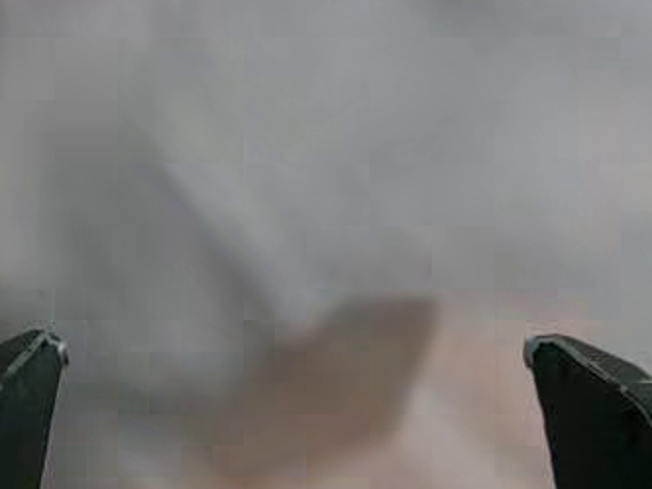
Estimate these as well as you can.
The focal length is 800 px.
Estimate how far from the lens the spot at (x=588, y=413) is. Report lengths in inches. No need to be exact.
4
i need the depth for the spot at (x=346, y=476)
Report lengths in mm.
152
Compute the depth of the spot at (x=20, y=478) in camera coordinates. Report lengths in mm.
89
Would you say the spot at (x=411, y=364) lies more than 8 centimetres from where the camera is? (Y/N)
Y.
